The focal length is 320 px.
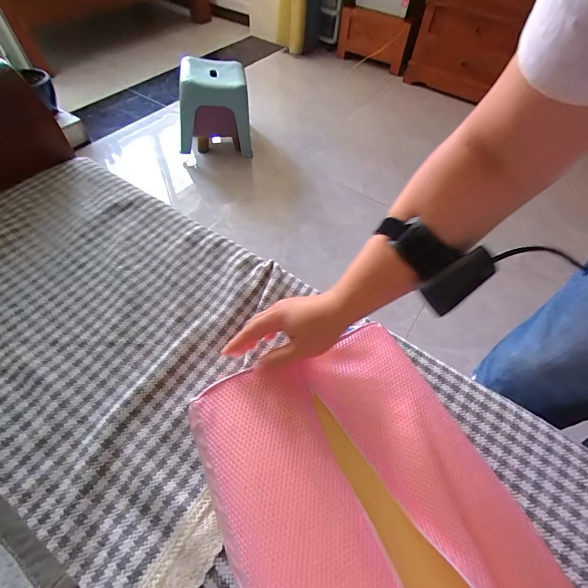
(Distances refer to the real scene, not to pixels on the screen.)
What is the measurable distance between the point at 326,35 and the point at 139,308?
2554mm

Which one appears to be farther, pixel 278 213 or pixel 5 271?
pixel 278 213

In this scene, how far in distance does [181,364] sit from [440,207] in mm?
395

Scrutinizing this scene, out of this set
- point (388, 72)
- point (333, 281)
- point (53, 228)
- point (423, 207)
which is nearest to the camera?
point (423, 207)

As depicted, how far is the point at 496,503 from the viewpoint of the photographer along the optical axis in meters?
0.34

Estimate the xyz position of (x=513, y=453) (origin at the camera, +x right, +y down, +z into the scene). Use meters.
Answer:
(0.294, 0.214, 0.433)

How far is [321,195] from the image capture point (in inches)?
60.63

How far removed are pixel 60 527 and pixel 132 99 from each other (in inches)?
84.26

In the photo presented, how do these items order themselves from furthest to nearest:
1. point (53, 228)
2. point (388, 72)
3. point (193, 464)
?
1. point (388, 72)
2. point (53, 228)
3. point (193, 464)

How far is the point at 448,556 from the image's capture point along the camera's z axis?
29.3 cm

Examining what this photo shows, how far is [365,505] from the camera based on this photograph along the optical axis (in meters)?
0.36

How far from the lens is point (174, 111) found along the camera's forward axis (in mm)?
2060

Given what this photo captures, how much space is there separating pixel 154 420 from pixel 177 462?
6.4 centimetres

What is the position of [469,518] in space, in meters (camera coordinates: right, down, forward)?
(0.173, 0.222, 0.319)

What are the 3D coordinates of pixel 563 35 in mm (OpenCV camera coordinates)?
(156, -149, 187)

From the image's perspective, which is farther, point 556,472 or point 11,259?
point 11,259

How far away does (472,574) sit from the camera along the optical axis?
28.3 cm

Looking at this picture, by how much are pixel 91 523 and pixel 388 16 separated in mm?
2573

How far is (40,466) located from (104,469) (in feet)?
0.26

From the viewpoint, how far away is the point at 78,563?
347mm

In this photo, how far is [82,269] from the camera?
57.7 centimetres

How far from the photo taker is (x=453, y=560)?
0.954 feet

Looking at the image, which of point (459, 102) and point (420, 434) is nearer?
point (420, 434)
